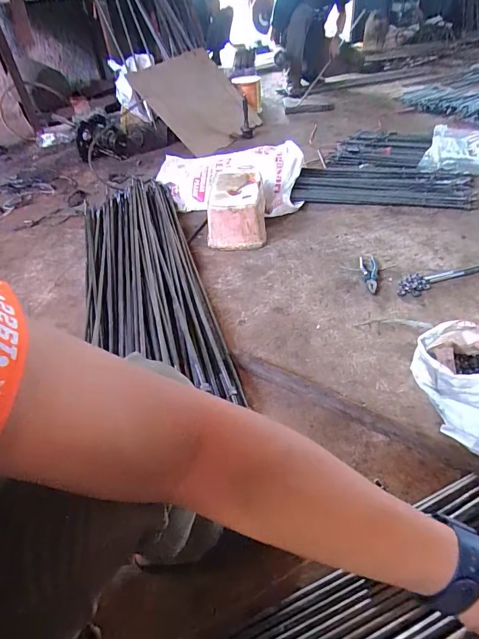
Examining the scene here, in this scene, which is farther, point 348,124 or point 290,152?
point 348,124

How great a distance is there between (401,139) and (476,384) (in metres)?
1.539

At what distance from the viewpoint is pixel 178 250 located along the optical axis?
4.204 feet

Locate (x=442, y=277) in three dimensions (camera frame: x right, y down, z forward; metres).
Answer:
(0.602, -0.123, 1.114)

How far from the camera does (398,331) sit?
966 millimetres

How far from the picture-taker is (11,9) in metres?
2.090

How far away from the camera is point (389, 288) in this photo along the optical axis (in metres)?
1.096

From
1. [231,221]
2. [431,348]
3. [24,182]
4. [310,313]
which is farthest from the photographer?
[24,182]

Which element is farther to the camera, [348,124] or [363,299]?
[348,124]

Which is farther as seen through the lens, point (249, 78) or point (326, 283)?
point (249, 78)

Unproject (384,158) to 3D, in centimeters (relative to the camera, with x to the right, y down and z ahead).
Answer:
(64.7, -71.6, 167.4)

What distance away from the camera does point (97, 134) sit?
7.034ft

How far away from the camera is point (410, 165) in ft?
5.169

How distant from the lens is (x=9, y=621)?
0.942 feet

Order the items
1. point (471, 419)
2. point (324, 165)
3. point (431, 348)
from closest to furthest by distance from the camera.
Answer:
point (471, 419), point (431, 348), point (324, 165)

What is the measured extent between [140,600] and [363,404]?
21.58 inches

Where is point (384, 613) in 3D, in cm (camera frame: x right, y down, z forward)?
(21.3, 43.0, 55.0)

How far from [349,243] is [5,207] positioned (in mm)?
1587

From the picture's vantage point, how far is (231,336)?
1.047 meters

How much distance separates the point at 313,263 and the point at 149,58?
197.7 cm

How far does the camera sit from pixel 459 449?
2.333ft

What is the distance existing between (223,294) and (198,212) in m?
0.512

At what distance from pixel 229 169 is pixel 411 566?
1.555 m
